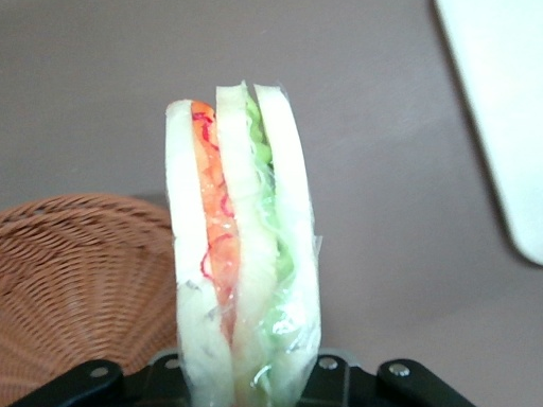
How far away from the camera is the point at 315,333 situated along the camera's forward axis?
120 millimetres

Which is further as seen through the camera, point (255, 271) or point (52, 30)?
point (52, 30)

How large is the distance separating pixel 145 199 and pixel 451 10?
29.8cm

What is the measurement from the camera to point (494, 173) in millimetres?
324

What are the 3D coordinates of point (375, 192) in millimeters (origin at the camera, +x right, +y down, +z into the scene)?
(86, -9, 334)

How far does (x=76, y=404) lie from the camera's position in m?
0.104

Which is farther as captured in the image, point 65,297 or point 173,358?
point 65,297

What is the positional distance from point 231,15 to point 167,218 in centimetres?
18.5

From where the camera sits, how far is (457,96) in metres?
0.332

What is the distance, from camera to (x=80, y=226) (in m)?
0.306

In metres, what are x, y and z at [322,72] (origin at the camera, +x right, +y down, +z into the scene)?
(0.043, -0.109, 0.340)

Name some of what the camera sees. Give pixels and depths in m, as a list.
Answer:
- sandwich (242, 259): 0.126 m
- basket (55, 288): 0.331 m

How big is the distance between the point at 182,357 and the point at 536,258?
0.310 metres

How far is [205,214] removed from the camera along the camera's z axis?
0.134 meters

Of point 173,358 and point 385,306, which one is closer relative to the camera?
point 173,358

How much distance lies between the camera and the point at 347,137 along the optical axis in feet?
1.106

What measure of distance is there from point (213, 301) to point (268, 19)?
0.291 meters

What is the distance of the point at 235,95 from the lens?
163 millimetres
